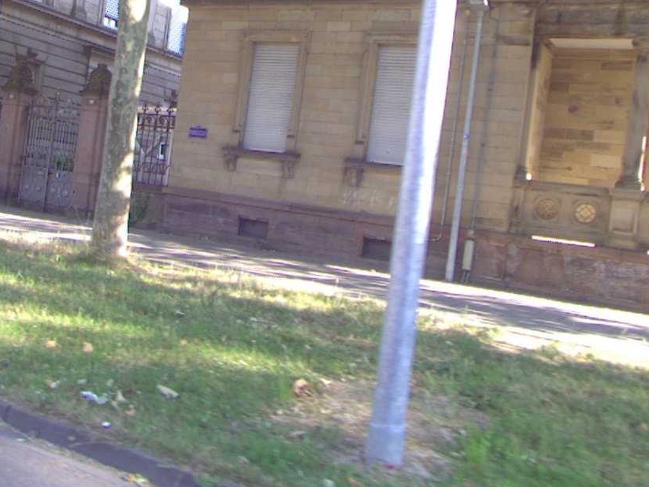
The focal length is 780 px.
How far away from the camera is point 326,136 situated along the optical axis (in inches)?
571

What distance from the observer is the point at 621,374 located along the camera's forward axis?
7.35m

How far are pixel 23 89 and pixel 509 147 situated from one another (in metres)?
11.3

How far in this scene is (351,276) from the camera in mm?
12326

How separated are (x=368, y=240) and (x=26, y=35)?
12621 mm

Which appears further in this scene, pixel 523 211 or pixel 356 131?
pixel 356 131

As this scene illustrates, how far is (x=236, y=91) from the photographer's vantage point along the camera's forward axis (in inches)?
600

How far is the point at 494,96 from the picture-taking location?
1330 cm

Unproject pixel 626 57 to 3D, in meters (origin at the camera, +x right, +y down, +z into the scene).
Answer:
(5.22, -3.15, 14.34)

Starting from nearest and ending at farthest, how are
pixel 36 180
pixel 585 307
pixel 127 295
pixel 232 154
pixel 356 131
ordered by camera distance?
1. pixel 127 295
2. pixel 585 307
3. pixel 356 131
4. pixel 232 154
5. pixel 36 180

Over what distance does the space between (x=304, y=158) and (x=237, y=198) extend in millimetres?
1595

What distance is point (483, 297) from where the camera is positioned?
11773mm

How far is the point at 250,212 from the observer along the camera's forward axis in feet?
49.6

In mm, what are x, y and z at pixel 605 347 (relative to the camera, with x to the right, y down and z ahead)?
(2897, 1030, 8749)

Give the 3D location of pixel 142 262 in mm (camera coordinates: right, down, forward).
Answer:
(-2512, 251, 10482)

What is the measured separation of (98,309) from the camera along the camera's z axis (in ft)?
22.9

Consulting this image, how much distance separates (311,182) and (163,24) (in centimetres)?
1488

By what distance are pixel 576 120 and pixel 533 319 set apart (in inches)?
228

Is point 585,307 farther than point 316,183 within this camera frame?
No

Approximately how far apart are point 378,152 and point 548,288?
3.62m

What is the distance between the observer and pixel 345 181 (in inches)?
564

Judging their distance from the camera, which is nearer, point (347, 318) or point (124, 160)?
point (347, 318)

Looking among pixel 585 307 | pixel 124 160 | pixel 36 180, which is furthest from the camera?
pixel 36 180
